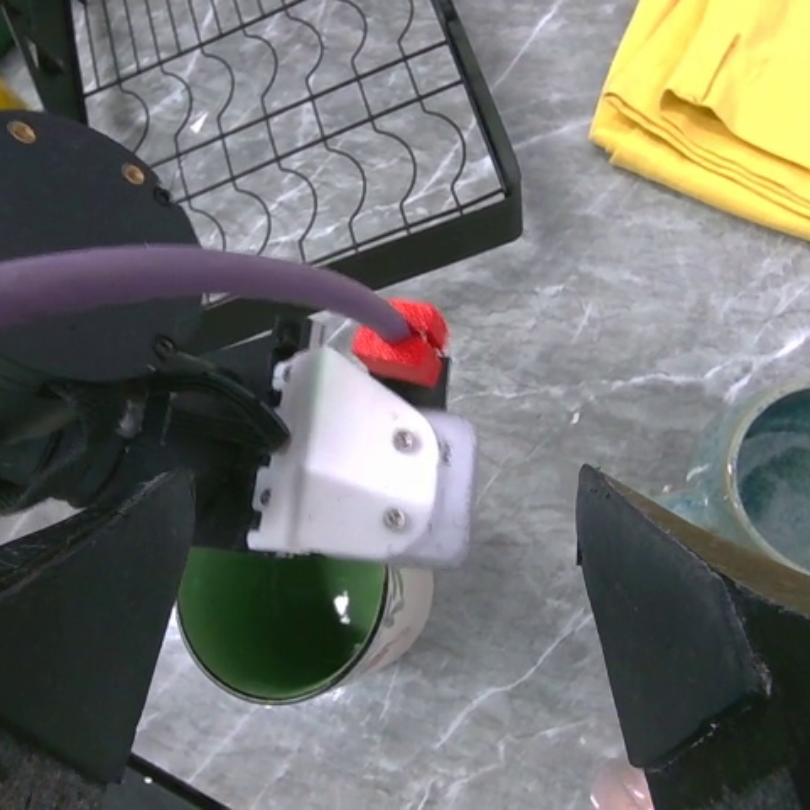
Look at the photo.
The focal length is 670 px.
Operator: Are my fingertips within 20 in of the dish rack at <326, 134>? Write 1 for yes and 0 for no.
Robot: 1
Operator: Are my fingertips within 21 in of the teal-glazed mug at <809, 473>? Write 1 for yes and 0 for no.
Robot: 1
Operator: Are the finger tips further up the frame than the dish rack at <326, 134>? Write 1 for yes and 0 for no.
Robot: 0
